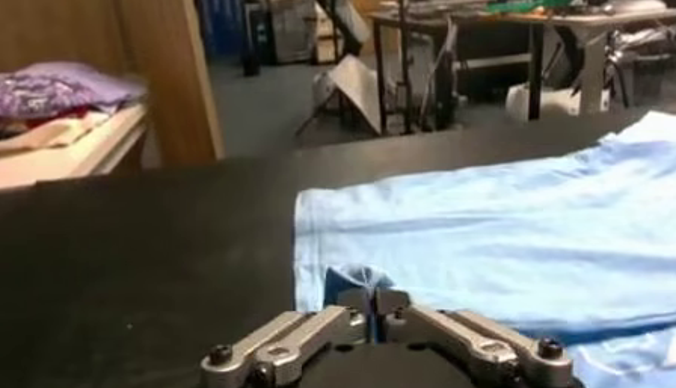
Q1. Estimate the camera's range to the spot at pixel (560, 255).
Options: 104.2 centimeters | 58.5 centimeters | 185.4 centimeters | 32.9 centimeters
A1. 32.9 centimeters

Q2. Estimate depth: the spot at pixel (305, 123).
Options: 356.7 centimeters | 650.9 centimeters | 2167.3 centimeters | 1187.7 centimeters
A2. 356.7 centimeters

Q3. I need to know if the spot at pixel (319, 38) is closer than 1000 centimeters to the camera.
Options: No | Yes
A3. Yes

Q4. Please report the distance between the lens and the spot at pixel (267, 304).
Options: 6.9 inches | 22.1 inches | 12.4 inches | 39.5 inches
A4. 12.4 inches

